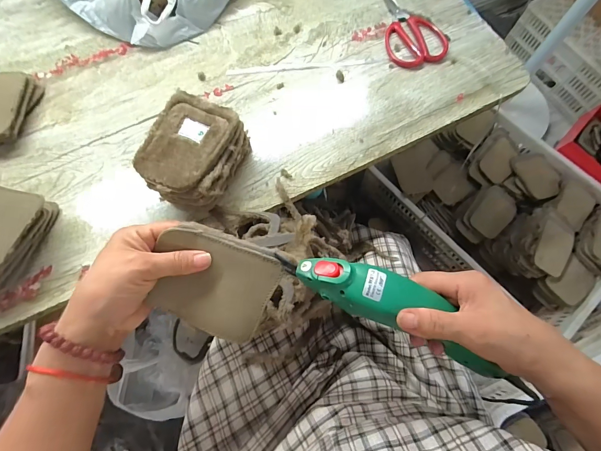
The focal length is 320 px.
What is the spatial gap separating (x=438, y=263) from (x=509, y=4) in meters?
1.21

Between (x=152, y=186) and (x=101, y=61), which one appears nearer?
(x=152, y=186)

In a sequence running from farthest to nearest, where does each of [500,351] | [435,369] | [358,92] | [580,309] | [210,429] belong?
1. [580,309]
2. [358,92]
3. [435,369]
4. [210,429]
5. [500,351]

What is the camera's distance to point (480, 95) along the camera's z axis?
1.614ft

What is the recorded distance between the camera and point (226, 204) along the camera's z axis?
1.428ft

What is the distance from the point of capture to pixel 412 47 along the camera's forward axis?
0.52 metres

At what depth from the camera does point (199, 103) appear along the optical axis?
41.6cm

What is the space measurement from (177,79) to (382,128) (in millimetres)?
336

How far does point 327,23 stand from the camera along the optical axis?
1.803 feet

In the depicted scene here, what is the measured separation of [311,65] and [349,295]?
0.41m

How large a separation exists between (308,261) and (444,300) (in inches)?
4.85

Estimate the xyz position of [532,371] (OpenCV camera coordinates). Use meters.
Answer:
(0.170, 0.107, 0.228)

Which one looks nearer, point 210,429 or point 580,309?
point 210,429

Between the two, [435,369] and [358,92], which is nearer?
[435,369]

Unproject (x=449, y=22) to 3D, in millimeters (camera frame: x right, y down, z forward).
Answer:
(262, -356, 543)

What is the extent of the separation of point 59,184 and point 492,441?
57.3cm

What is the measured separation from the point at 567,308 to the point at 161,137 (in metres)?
0.92

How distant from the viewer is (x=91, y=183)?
1.498 ft

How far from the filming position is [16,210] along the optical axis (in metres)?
0.38

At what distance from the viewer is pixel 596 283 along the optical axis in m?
0.73

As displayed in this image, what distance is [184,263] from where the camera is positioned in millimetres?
280

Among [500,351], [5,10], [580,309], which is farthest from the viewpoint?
[580,309]

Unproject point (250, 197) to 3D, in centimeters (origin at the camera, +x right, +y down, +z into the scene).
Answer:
(-6.8, -3.8, 44.0)
